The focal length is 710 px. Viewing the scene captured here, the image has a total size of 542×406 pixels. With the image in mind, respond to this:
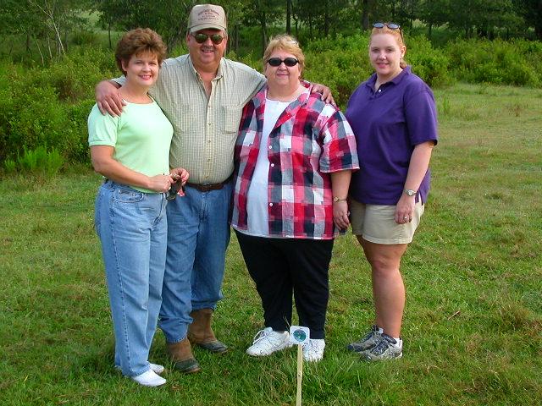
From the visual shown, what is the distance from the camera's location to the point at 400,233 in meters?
3.50

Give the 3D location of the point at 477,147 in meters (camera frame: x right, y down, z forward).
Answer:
(2.99, -0.80, 10.35)

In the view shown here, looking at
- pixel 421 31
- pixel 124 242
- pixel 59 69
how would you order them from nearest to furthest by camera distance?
pixel 124 242 → pixel 59 69 → pixel 421 31

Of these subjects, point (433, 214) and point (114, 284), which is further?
point (433, 214)

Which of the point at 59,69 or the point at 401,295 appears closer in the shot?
the point at 401,295

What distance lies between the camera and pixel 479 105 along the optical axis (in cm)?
1501

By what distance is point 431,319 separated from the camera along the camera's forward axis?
4305mm

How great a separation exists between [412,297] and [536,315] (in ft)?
2.58

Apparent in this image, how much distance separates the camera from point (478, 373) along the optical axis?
3475 millimetres

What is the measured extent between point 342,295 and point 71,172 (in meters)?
4.83

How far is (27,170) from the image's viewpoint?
8.14 m

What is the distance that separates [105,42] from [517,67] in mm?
18171

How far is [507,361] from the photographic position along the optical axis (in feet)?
11.9

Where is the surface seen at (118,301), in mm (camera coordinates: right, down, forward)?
(-696, 452, 3271)

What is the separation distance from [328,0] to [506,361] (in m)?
34.4

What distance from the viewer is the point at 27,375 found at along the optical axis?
3.49m

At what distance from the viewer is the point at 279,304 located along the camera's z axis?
3.82 meters

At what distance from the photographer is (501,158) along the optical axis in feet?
31.4

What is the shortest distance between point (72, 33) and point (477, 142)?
2228cm

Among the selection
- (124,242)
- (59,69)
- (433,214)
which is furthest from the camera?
(59,69)

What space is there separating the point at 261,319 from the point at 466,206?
343 cm

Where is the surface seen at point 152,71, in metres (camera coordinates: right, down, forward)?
(-0.53, -0.59, 3.19)
